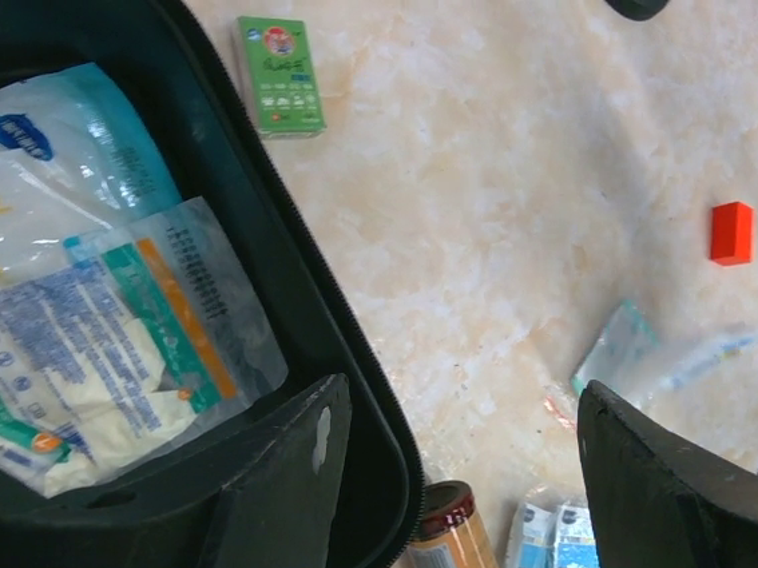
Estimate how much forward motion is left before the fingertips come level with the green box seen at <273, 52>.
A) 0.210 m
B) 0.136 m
A) 0.210 m
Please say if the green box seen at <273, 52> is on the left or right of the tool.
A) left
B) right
A) left
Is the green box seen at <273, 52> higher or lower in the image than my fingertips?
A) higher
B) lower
A) higher
